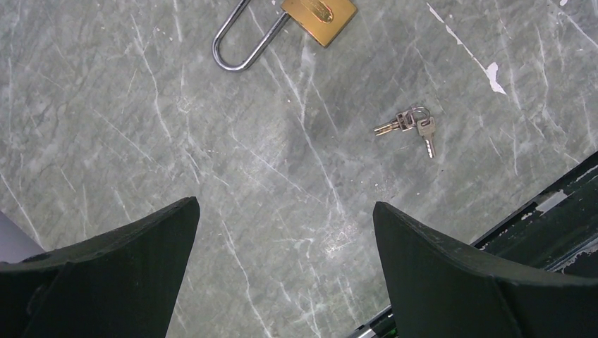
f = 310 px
If a flashlight at the small silver key seen at (426, 126) were aimed straight at the brass padlock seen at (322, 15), which way across the photo would its beam point, left or right?
A) left B) right
Answer: A) left
Suppose a half-photo thumbnail must include the small silver key seen at (426, 126). Which half, right or left, should it show?
A) right B) left
Answer: A) right
